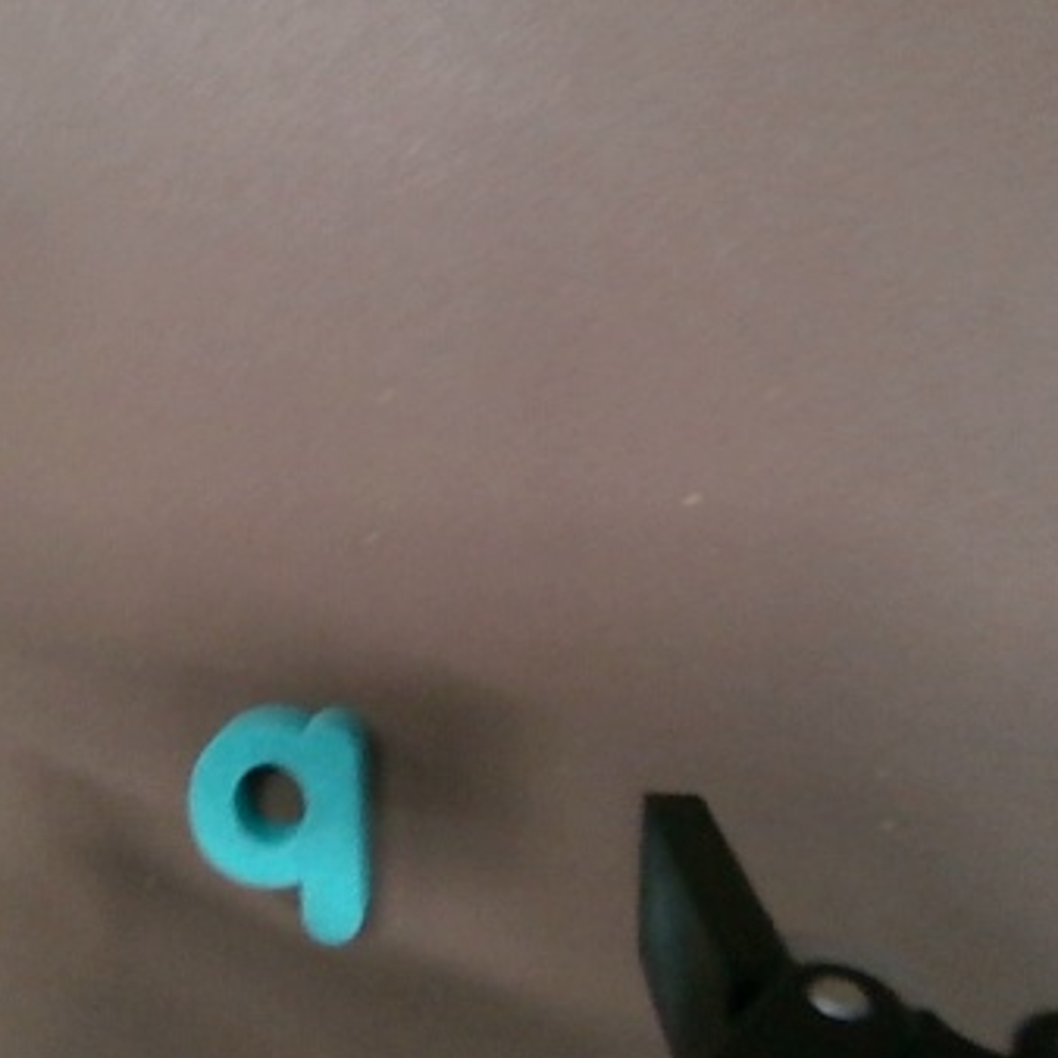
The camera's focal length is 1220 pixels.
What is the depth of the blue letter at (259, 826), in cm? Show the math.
Actual size ~ 2.6 cm
Endpoints: (192, 826), (370, 826)
Size in the image = 370 - 192 = 178 px
Depth = focal length * actual size / size in the image = 1220 * 2.6 / 178 = 17.8 cm
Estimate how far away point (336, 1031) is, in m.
0.179
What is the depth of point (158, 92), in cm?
17.5
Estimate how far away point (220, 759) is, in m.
0.171
